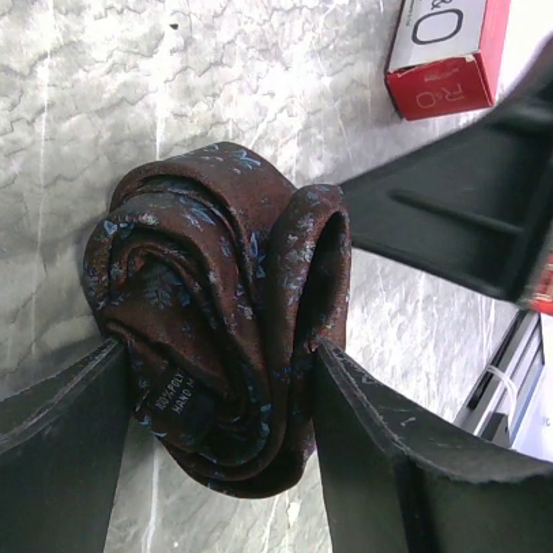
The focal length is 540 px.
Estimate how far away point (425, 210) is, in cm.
19.6
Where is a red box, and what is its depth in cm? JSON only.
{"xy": [447, 52], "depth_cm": 27.2}
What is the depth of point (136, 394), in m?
0.141
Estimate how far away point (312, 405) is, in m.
0.141
